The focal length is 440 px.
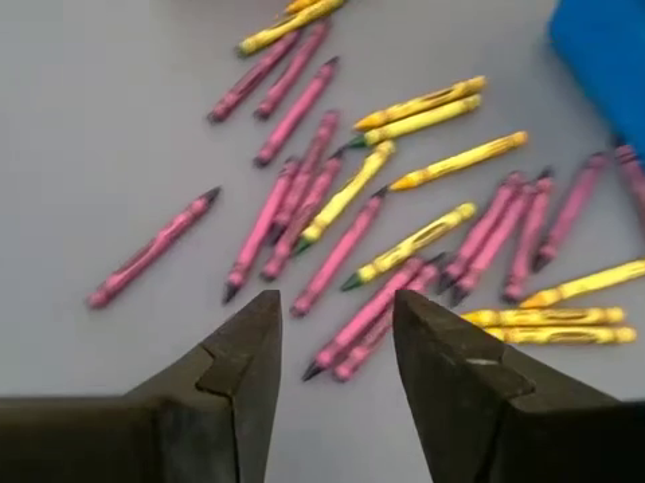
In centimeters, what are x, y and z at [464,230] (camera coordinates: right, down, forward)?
(8.2, -0.7, 26.0)

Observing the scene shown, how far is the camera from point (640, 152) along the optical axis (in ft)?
0.930

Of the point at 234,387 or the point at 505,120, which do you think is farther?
the point at 505,120

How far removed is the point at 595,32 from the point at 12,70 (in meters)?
0.359

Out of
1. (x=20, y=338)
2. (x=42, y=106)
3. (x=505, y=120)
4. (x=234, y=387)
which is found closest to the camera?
(x=234, y=387)

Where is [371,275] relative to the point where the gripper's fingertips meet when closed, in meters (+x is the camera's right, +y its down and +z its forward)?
(0.022, 0.000, 0.130)

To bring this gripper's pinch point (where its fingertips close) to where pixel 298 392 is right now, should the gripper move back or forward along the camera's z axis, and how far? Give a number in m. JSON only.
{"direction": "forward", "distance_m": 0.113}

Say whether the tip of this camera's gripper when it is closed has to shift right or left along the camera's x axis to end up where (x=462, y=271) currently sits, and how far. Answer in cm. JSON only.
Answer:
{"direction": "right", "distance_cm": 7.3}

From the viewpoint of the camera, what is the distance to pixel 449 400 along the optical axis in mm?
79

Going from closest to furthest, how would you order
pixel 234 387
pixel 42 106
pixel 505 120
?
1. pixel 234 387
2. pixel 42 106
3. pixel 505 120

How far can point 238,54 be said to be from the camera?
279 millimetres

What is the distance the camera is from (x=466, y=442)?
0.074 metres

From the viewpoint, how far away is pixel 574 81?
0.303 meters

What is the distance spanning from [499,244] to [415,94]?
0.358 feet

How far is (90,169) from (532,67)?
0.957ft

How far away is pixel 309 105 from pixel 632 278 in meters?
0.215

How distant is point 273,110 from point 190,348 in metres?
0.149

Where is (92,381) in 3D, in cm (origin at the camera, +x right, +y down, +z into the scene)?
(-11.6, 7.1, 21.3)

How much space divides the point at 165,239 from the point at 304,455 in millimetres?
131

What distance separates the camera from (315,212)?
0.817 feet

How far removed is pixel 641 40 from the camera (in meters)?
0.249

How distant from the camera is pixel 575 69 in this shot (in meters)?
0.301

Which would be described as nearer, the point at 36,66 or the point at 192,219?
the point at 192,219

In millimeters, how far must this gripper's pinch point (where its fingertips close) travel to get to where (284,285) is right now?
131

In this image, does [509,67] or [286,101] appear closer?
[286,101]

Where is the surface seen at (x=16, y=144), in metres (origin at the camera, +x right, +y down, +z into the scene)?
(-0.179, -0.057, 0.244)

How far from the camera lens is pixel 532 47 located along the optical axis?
1.011 ft
